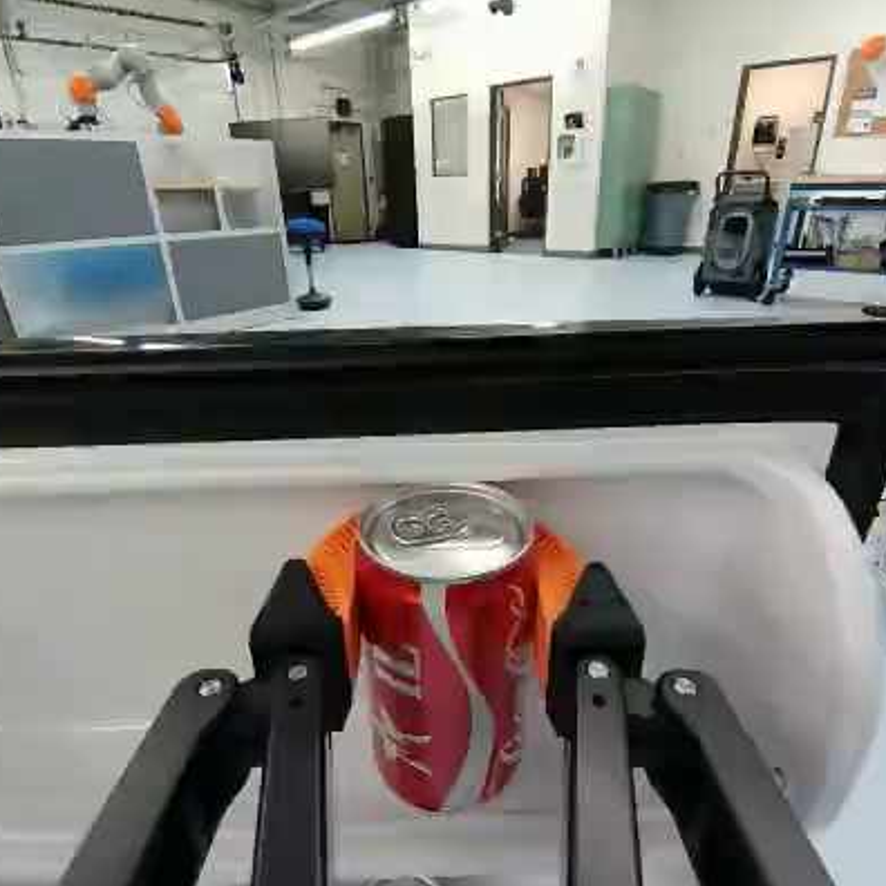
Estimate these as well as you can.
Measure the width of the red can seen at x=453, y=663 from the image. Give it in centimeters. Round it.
Just about 5 centimeters.

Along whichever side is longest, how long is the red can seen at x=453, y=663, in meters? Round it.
Estimated 0.10 meters.

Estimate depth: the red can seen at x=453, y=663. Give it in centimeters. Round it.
Approximately 14 centimeters.

